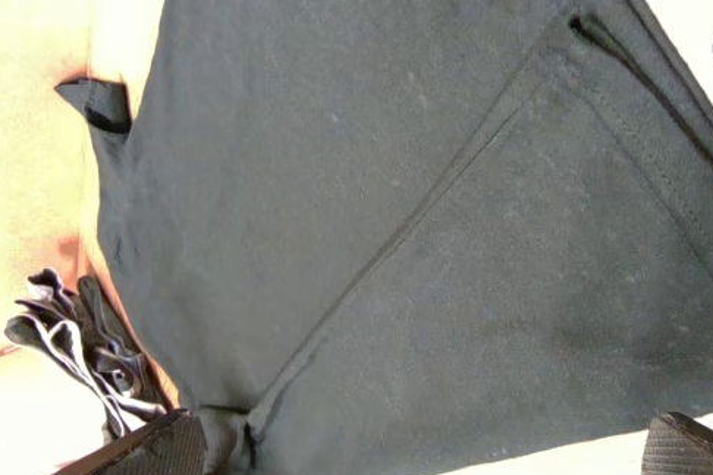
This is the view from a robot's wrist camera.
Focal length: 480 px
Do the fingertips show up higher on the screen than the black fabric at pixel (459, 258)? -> no
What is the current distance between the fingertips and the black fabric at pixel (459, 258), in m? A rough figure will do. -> 0.13 m
